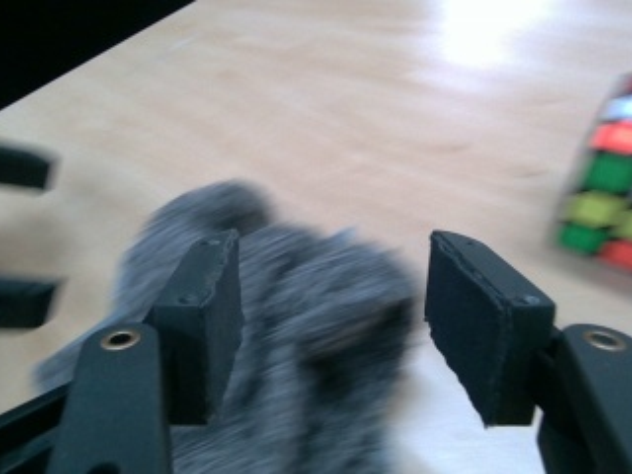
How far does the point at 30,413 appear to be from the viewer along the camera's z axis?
0.196ft

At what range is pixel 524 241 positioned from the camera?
0.20 metres

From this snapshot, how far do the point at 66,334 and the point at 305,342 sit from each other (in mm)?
133

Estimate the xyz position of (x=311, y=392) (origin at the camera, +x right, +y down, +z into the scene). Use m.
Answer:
(-0.002, 0.055, 0.153)

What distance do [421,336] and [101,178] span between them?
0.765ft

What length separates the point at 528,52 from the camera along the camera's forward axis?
12.07 inches

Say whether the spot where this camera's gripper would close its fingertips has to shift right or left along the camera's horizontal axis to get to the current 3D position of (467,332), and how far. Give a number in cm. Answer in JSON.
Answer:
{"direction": "right", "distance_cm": 2.4}

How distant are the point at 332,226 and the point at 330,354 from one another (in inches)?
3.43

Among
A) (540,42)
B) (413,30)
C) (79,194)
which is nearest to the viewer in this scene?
(79,194)

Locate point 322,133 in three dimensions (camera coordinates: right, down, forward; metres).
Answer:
(0.004, -0.068, 0.281)

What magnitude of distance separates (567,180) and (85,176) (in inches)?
11.71

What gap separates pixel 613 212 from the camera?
17.3cm

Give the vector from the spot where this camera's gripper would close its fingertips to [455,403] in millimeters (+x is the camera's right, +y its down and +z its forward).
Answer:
(47, 55, 47)

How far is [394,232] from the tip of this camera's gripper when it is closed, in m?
0.11

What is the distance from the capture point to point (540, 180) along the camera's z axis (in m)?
0.23

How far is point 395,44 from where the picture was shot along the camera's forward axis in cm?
34.5

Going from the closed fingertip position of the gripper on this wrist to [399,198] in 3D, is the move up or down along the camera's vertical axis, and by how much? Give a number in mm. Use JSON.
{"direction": "up", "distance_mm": 27}

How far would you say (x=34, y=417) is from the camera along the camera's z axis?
0.197 ft

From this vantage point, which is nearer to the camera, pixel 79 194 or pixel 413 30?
pixel 79 194

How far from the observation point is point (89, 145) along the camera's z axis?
0.32 meters

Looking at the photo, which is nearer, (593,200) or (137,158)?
(593,200)

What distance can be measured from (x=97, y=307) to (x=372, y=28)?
0.31m

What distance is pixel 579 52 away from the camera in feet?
0.97

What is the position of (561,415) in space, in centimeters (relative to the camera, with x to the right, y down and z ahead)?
(3.7, 2.7, 6.6)

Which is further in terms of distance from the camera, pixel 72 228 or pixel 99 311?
pixel 72 228

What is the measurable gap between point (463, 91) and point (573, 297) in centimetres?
16.2

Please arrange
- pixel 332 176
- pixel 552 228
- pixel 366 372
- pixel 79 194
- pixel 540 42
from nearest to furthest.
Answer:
pixel 366 372 → pixel 552 228 → pixel 332 176 → pixel 79 194 → pixel 540 42
